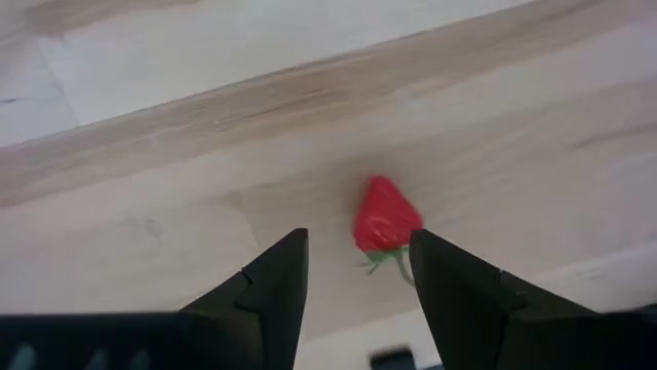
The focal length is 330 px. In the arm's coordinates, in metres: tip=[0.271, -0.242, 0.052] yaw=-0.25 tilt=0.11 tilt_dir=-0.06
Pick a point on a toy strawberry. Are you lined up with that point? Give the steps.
Toy strawberry: at (385, 218)
Spot straight below the gripper: (339, 188)
Gap right in the image ≈ 0.019 m
Gap up in the image ≈ -0.010 m
Image right, in the arm's axes = (cos(yaw), sin(yaw)) = (cos(-0.25), sin(-0.25)) = (0.969, -0.247)
Image up, in the arm's axes = (-sin(yaw), cos(yaw)) = (0.247, 0.969)
Move = gap right · image right + gap up · image up = 0.019 · (0.969, -0.247) + (-0.010) · (0.247, 0.969) = (0.016, -0.014) m
New position = tip + move = (0.271, -0.242) + (0.016, -0.014) = (0.287, -0.256) m
Distance to move = √(0.016² + (-0.014)²) = 0.021 m
Lined up (within 0.02 m)? 0.021 ≥ 0.02, so no
